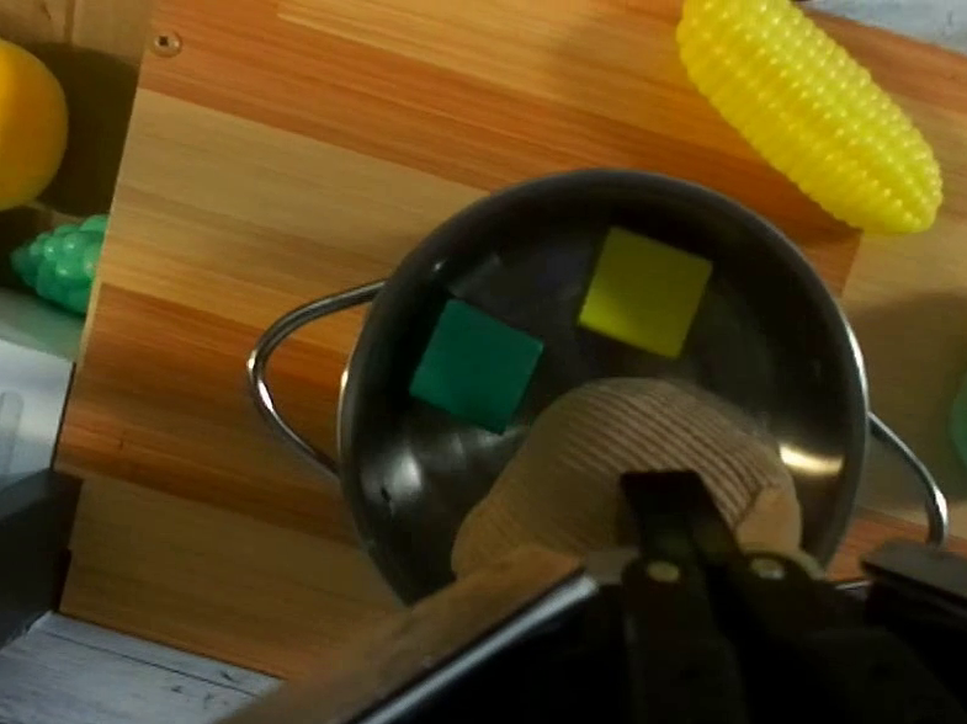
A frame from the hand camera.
[INFO] the green block at 477,366 span across (cm): 2.7
[INFO] the yellow block at 644,293 span across (cm): 2.9
[INFO] range the green block at 477,366 to the yellow block at 644,293 (cm): 4.7
